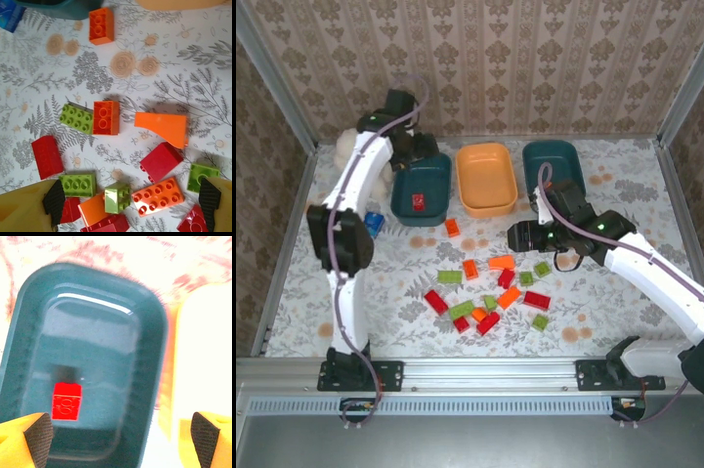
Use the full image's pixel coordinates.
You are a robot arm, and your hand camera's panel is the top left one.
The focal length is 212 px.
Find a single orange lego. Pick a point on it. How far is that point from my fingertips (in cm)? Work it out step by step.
Where the fingertips would meet: at (131, 188), depth ≈ 9.3 cm
Single orange lego: at (101, 26), depth ≈ 31.5 cm
Forward = object depth - fingertip depth = 31.5 - 9.3 = 22.2 cm
Right of the fingertips ≈ -4.3 cm
Down from the fingertips ≈ -15.9 cm
Total distance = √(forward² + right² + down²) = √(22.2² + (-4.3)² + (-15.9)²) = 27.6 cm
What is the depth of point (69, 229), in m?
0.327
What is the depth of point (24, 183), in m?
0.376
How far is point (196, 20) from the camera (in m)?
0.277
